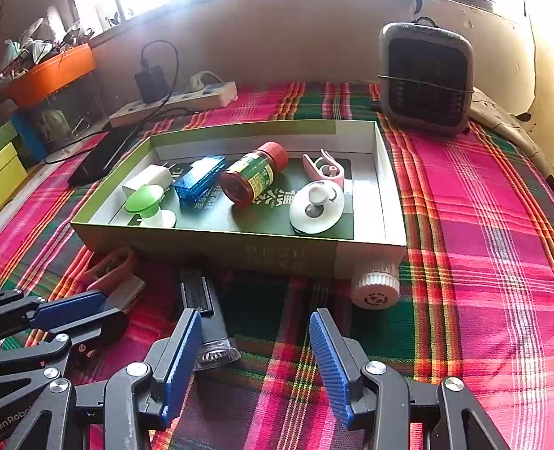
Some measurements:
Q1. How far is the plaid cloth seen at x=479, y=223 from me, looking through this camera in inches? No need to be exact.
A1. 7 inches.

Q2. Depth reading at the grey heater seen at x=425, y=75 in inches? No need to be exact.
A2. 10 inches.

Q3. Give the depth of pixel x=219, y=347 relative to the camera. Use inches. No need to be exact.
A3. 5 inches.

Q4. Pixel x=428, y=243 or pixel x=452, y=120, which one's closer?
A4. Pixel x=428, y=243.

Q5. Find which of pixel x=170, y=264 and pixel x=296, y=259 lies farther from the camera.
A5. Pixel x=170, y=264.

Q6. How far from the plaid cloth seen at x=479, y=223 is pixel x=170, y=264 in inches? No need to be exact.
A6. 10 inches.

